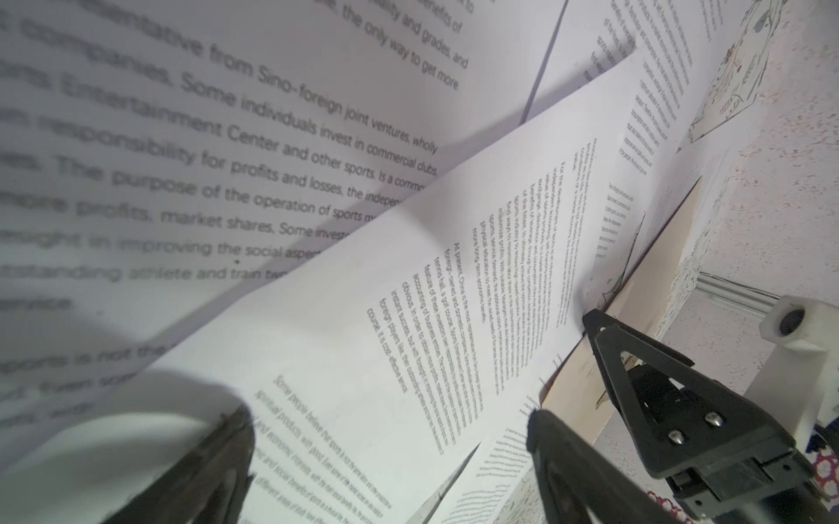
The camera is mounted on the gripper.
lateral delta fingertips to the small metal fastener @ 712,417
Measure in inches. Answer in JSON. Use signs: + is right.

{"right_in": 7.1}

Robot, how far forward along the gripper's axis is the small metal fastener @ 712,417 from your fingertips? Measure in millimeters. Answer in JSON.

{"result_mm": 46}

